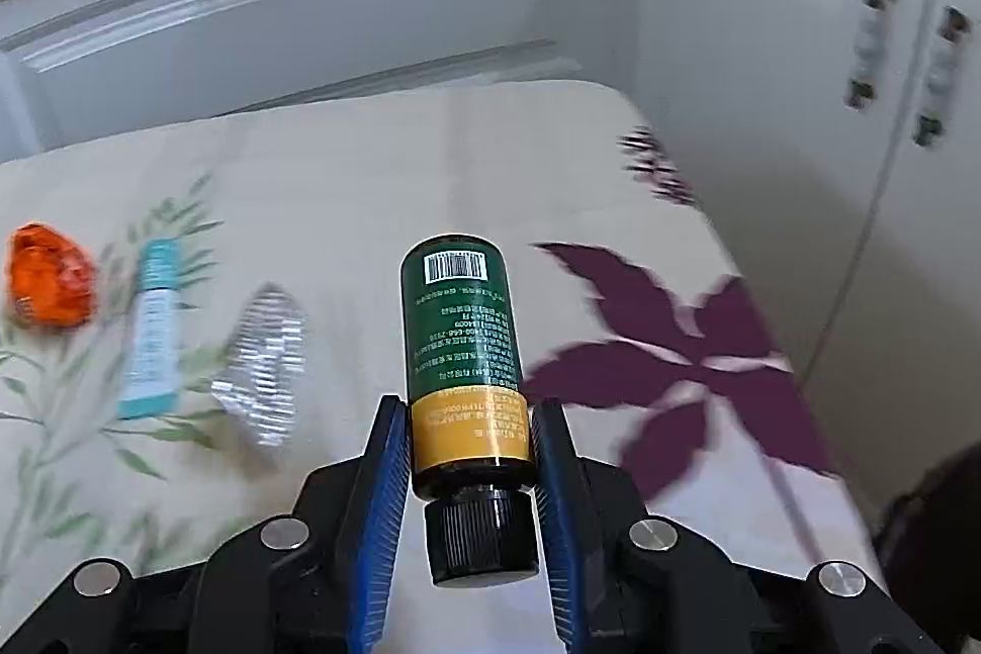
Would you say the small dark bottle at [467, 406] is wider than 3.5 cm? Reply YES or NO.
NO
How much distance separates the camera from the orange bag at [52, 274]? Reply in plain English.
It's roughly 22.0 cm from the lens.
